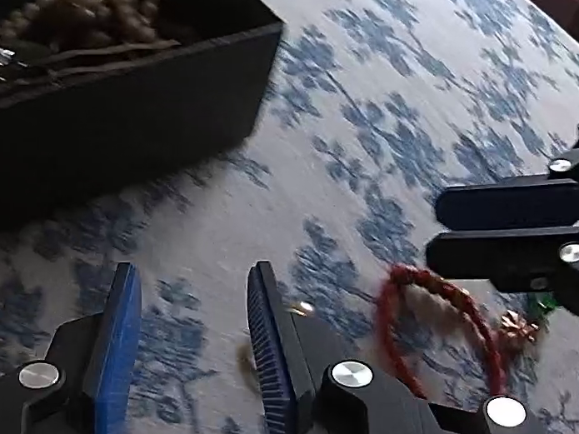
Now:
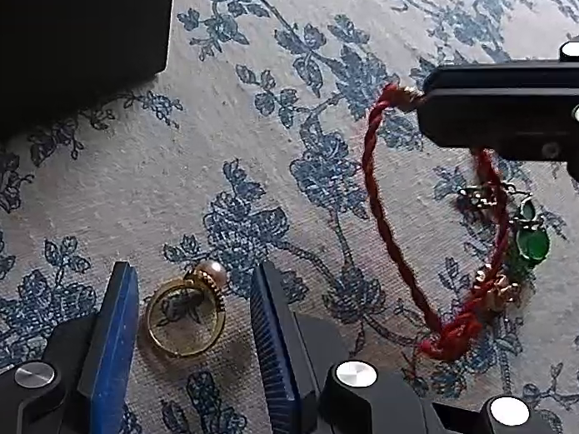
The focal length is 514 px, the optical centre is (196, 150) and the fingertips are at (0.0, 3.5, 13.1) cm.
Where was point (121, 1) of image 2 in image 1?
[233, 81]
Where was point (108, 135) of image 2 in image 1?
[208, 191]
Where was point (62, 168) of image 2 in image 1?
[171, 218]
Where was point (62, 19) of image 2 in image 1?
[186, 94]
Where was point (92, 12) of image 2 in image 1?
[209, 90]
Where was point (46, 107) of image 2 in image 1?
[154, 165]
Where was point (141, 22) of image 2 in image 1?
[244, 98]
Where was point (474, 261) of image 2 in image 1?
[500, 307]
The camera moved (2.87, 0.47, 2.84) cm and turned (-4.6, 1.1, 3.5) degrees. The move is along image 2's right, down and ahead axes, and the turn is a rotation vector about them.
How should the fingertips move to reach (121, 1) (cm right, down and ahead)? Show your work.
Match in image 1: (233, 81)
Lens distortion: small
Corrected for the turn = (233, 81) rotated by (4.6, -1.1, -3.5) degrees = (218, 37)
Disparity in x = 218 - 121 = 97 px
Pixels from centre = 218 - 196 = 22 px
Depth = (focal length * move right - pixels from centre * move ahead) / disparity = (514 * 2.87 - 22 * 2.84) / 97 = (1475.18 - 62.48) / 97 = 1412.7 / 97 = 14.6 cm
Right of the camera ~ -2.2 cm
Down from the camera ~ -4.4 cm
From the fingertips = (right, down, depth) - fingertips = (-2.2, -4.4, 14.6) - (0.0, 3.5, 13.1) = (-2.2, -7.9, 1.5) cm
Is that point where the fingertips would close? no
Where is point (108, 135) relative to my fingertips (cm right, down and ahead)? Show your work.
Match in image 1: (208, 191)
Lens distortion: small
Corrected for the turn = (208, 191) rotated by (4.6, -1.1, -3.5) degrees = (199, 149)
Disparity in x = 199 - 108 = 91 px
Pixels from centre = 199 - 196 = 3 px
Depth = (focal length * move right - pixels from centre * move ahead) / disparity = (514 * 2.87 - 3 * 2.84) / 91 = (1475.18 - 8.52) / 91 = 1466.66 / 91 = 16.1 cm
Right of the camera = (x - centre x) * depth / focal length = (108 - 196) * 16.1 / 514 = -2.8 cm
Down from the camera = (y - centre y) * depth / focal length = (135 - 150) * 16.1 / 514 = -0.5 cm
From the fingertips = (right, down, depth) - fingertips = (-2.8, -0.5, 16.1) - (0.0, 3.5, 13.1) = (-2.8, -4.0, 3.0) cm
Is that point where the fingertips would close? no
